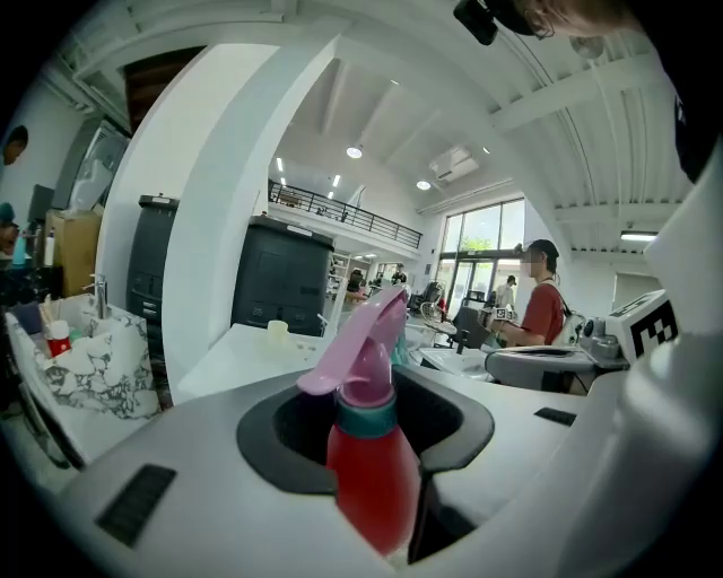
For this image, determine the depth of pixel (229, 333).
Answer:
600 mm.
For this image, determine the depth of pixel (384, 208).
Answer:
6277 mm.
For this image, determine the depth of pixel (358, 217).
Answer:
6192 mm.
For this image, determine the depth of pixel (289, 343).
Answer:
712 mm.
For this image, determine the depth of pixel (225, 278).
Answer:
574 mm.
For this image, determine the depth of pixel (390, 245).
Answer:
6658 mm.
